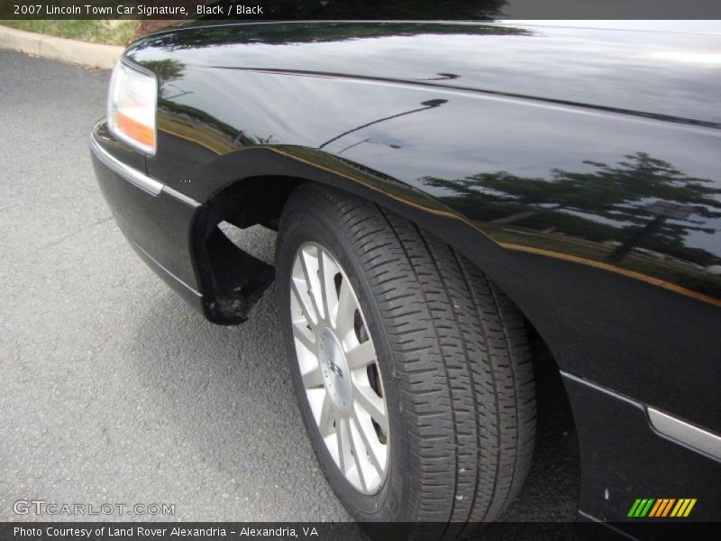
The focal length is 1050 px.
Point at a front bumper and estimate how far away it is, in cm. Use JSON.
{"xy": [148, 214], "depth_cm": 210.8}
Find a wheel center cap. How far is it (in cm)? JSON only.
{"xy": [334, 369], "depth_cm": 191.1}
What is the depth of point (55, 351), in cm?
245.7
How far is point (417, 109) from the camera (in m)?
1.597
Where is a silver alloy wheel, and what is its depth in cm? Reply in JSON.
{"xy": [339, 367], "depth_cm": 188.7}
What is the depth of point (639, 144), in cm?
142.6
